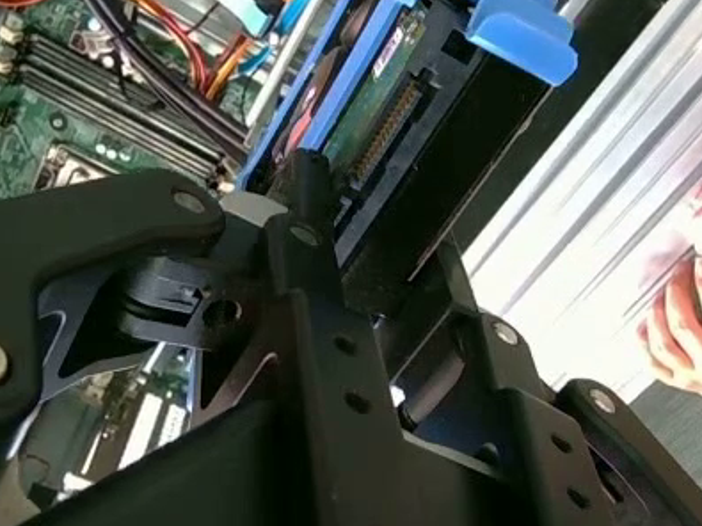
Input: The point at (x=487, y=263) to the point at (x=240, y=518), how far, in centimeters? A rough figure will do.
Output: Just about 44 centimeters.
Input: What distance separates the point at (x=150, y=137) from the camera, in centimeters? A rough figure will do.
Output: 43 centimeters, roughly.
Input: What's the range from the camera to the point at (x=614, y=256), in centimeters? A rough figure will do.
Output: I'd say 50 centimeters.
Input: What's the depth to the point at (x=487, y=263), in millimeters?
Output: 500 millimeters or so.
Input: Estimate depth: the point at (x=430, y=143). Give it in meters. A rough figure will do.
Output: 0.13 meters.
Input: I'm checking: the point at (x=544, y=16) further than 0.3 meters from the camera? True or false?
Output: False
